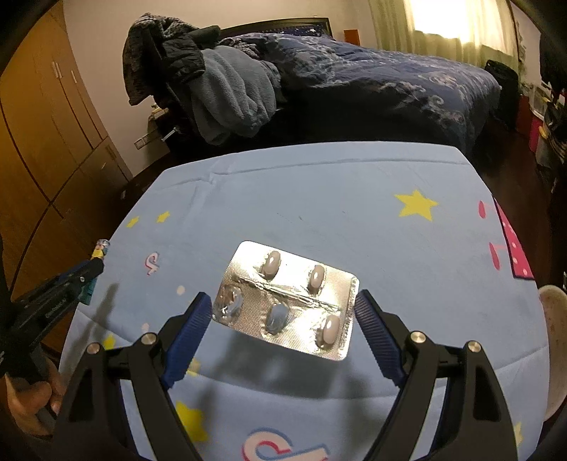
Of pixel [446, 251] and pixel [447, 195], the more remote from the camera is pixel [447, 195].
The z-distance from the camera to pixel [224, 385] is 13 centimeters.
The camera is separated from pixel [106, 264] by 25 centimeters.
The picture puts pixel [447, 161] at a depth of 24 centimeters.
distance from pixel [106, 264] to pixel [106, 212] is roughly 73 centimeters
